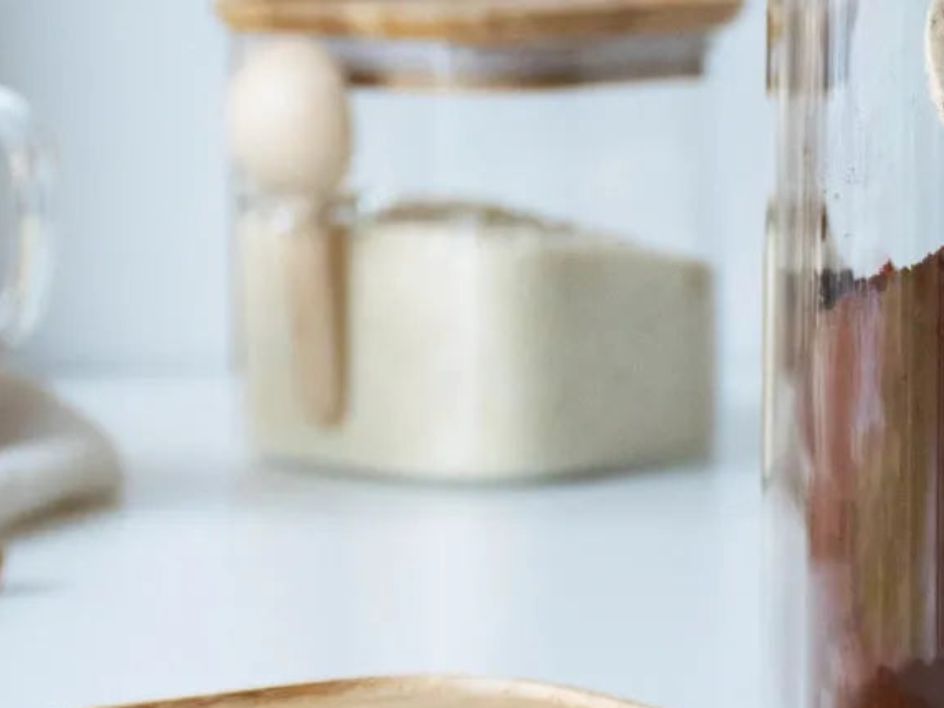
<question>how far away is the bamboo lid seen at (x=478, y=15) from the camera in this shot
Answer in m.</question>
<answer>About 0.894 metres.</answer>
